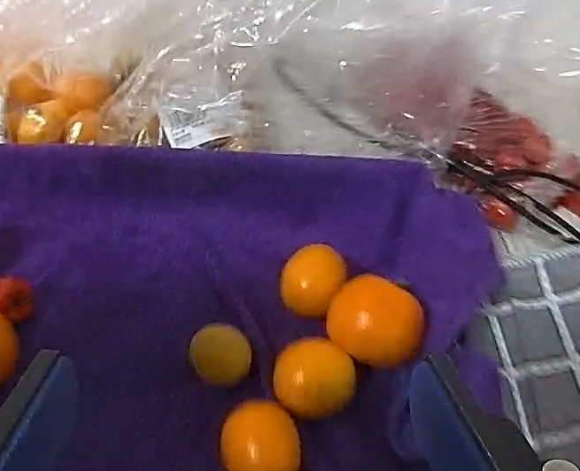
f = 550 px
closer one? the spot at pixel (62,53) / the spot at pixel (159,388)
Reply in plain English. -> It looks like the spot at pixel (159,388) is nearer.
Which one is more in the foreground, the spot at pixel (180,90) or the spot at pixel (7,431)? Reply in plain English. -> I'd say the spot at pixel (7,431).
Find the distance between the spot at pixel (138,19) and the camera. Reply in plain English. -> 0.33 meters.
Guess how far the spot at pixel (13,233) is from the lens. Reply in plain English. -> I'd estimate 0.29 meters.
